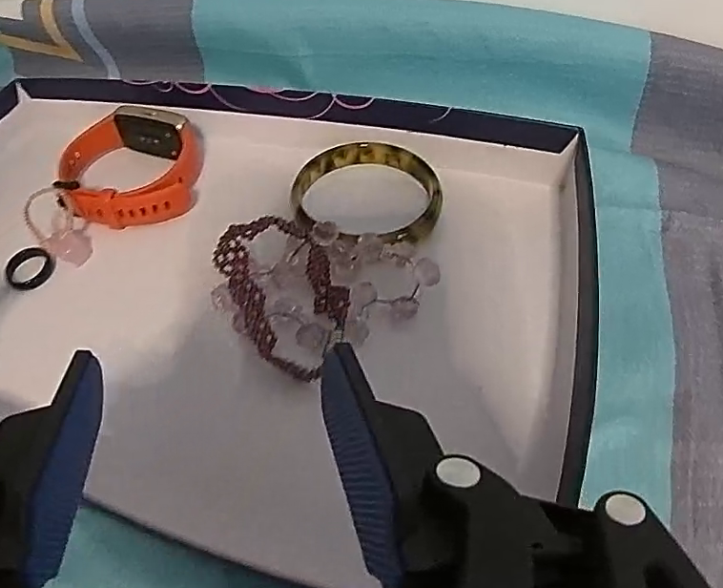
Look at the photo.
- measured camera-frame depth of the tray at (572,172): 0.23 metres.
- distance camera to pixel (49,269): 0.22 metres.
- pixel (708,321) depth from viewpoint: 0.20 metres.
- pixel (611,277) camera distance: 0.21 metres.
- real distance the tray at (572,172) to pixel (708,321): 0.08 metres.
